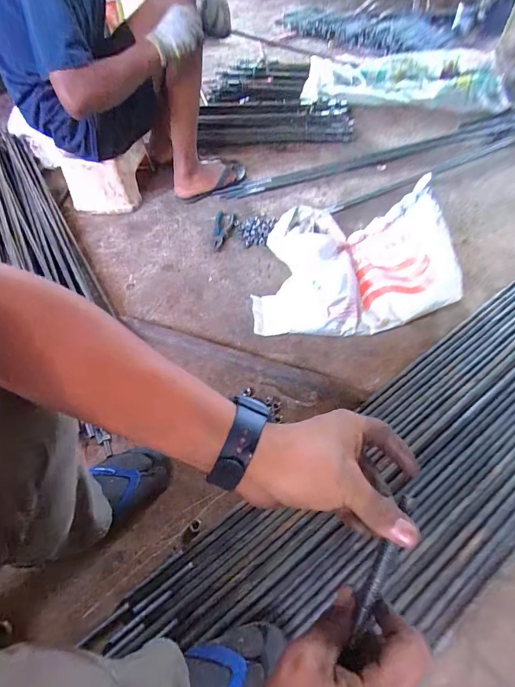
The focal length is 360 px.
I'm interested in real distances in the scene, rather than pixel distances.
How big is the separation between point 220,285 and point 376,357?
0.440 metres

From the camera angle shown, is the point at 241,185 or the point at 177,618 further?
the point at 241,185

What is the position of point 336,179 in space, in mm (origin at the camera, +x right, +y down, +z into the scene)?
(264, -550, 1211)

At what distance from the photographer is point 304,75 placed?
1.573 meters

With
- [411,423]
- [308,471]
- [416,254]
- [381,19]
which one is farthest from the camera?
[381,19]

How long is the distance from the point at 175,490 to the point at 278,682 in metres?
0.479

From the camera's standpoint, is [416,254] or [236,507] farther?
[416,254]

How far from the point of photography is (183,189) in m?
1.163

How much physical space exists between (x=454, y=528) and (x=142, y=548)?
0.514 meters

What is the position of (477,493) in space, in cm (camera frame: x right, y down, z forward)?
(37.9, 25.9, 62.4)

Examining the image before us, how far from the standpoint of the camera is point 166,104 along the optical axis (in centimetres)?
100.4

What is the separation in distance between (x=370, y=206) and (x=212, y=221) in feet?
1.615

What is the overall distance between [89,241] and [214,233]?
40.2cm

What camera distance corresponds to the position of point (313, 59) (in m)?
1.630

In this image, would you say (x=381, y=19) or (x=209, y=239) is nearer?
(x=209, y=239)

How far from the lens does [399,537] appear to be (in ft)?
0.764

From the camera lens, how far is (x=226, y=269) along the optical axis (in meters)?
0.976

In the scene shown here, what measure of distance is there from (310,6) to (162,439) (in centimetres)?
282.7

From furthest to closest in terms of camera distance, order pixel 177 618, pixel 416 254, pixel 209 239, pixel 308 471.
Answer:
pixel 209 239, pixel 416 254, pixel 177 618, pixel 308 471

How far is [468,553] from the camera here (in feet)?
1.878

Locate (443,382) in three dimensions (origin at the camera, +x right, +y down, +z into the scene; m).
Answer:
(0.383, 0.081, 0.745)

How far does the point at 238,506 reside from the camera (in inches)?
24.29

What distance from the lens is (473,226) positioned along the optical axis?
1.048 metres
